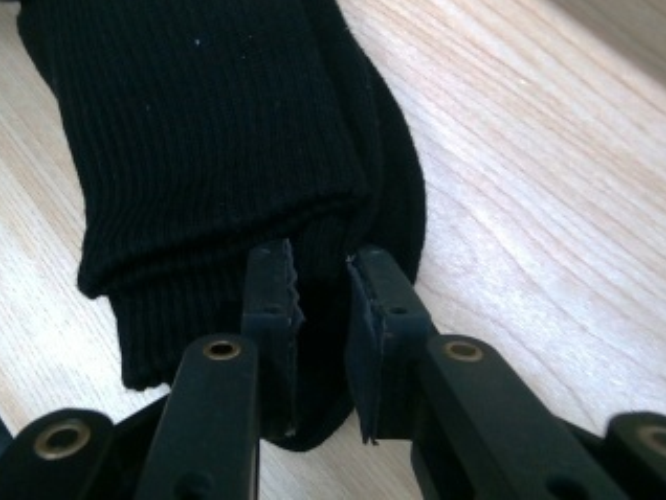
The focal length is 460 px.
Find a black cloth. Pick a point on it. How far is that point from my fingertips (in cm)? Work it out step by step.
Where the fingertips would meet: at (313, 275), depth: about 11.2 cm
Black cloth: at (237, 130), depth: about 10.7 cm
Ahead = object depth - fingertip depth = 10.7 - 11.2 = -0.5 cm
Right of the fingertips: about -1.8 cm
Down from the fingertips: about -3.4 cm
Distance = sqrt(ahead^2 + right^2 + down^2) = sqrt((-0.5)^2 + (-1.8)^2 + (-3.4)^2) = 3.9 cm
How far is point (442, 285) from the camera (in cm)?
11.7
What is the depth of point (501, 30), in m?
0.121
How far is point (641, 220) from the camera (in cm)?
10.8
